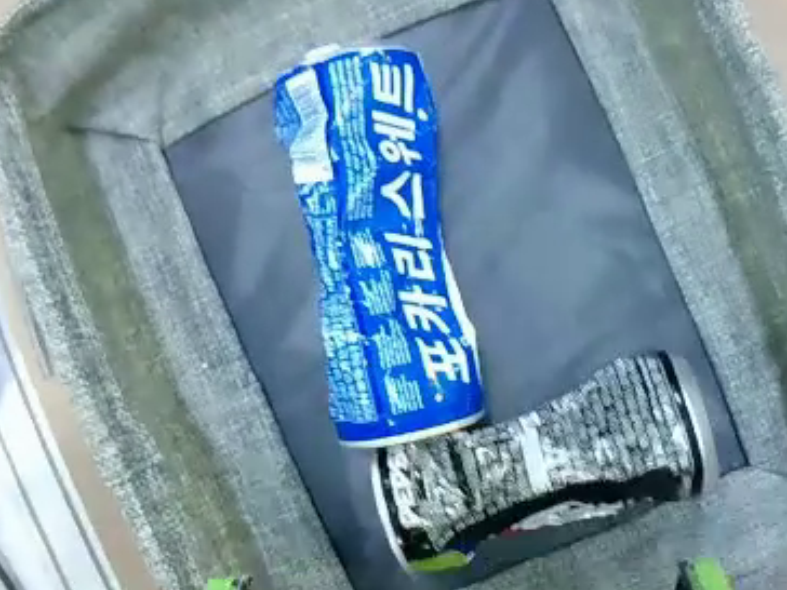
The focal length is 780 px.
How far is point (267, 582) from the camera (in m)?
0.28
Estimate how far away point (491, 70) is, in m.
0.28
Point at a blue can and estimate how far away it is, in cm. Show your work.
Location: (355, 111)
Opposite edges: (342, 50), (417, 438)
Apparent size = √((417 - 342)² + (438 - 50)²) = 395 px
Physical size ≈ 12.9 cm
Distance from the camera = focal length · physical size / apparent size = 780 · 12.9 / 395 = 25.5 cm
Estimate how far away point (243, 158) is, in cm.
28.2
